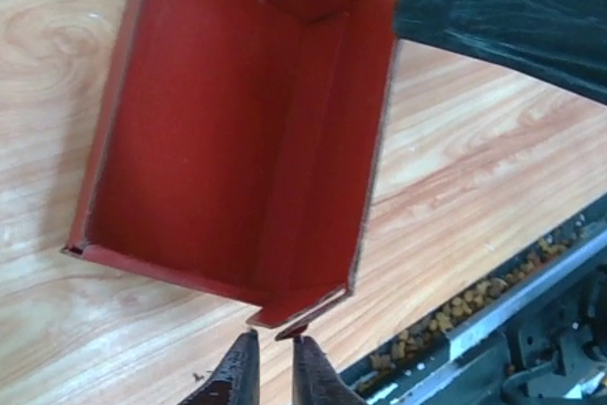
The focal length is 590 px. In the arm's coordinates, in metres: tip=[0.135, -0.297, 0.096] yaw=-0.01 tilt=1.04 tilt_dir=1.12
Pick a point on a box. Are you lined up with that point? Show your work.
Box: at (224, 199)
Where the gripper would land if lowered vertically: (137, 324)
Error right in the picture ~ 0.036 m
Error up in the picture ~ 0.049 m
Picture right, in the arm's axes = (cos(yaw), sin(yaw)) = (cos(-0.01), sin(-0.01)) = (1.000, -0.010)
Picture up, in the arm's axes = (-sin(yaw), cos(yaw)) = (0.010, 1.000)
Move = error right * picture right + error up * picture up = 0.036 * (1.000, -0.010) + 0.049 * (0.010, 1.000) = (0.036, 0.049) m
New position = tip + move = (0.135, -0.297) + (0.036, 0.049) = (0.171, -0.248) m
Distance to move = sqrt(0.036**2 + 0.049**2) = 0.061 m
Lined up (within 0.02 m)? 0.061 >= 0.02, so no
